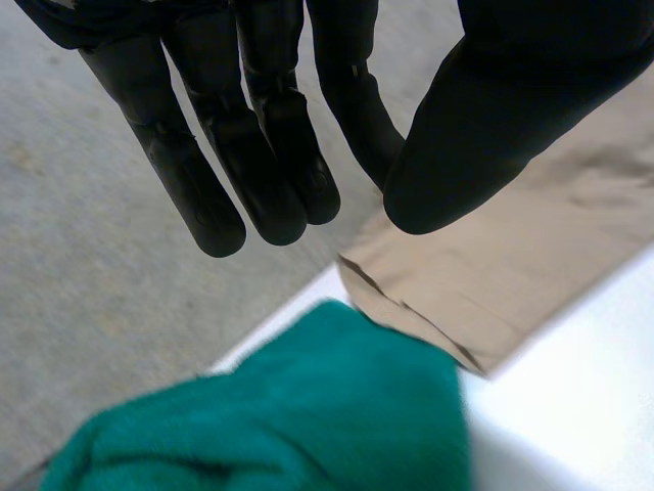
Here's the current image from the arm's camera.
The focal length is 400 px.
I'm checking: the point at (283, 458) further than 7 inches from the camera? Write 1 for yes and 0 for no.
1
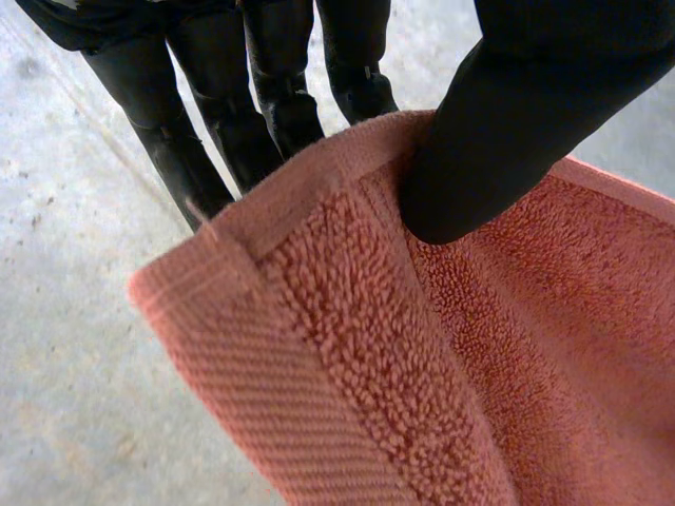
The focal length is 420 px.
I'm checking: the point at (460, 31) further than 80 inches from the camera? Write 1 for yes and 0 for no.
0
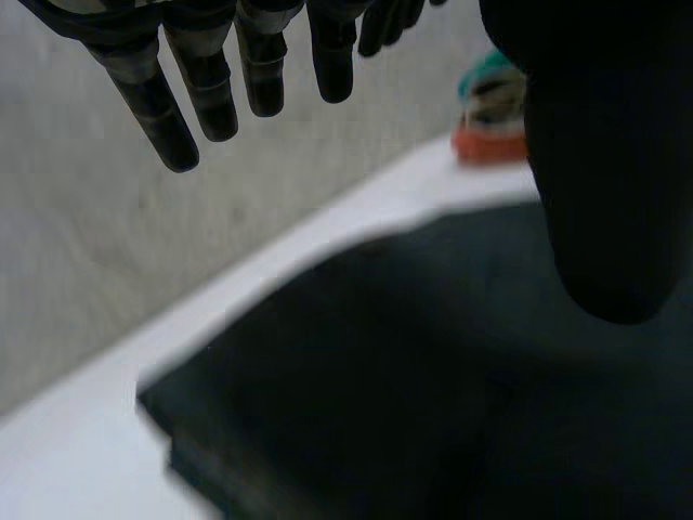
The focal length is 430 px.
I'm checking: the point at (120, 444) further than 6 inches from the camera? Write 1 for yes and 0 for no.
1
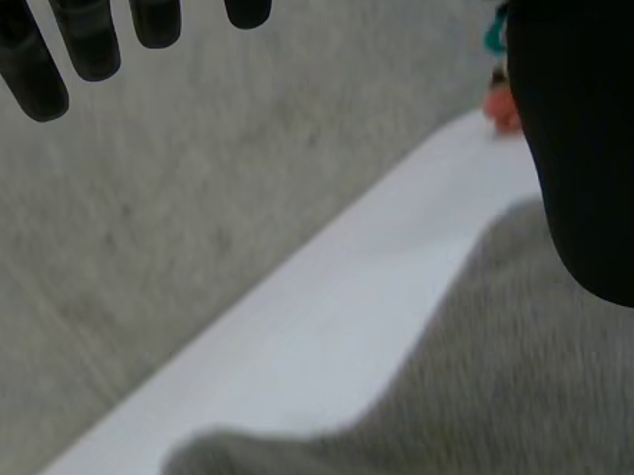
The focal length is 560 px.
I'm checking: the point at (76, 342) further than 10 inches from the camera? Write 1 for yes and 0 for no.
1
